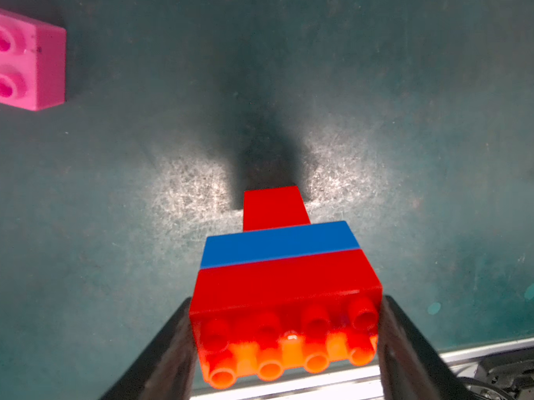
> If the robot turned its wrist camera as little as possible so that the pink brick located at column 0, row 50 ended up dead centre, would it turn right or left?
Left
> If the arm on the image's left takes whichever of the two is further left, which does it take, the pink brick located at column 0, row 50 or the blue brick located at column 307, row 240?
The pink brick
> Plotting raw top-origin pixel (x, y) centers on a standard y-up chart, which point sits nearer the chart's bottom, the blue brick located at column 307, row 240 or the pink brick located at column 0, row 50?
The pink brick
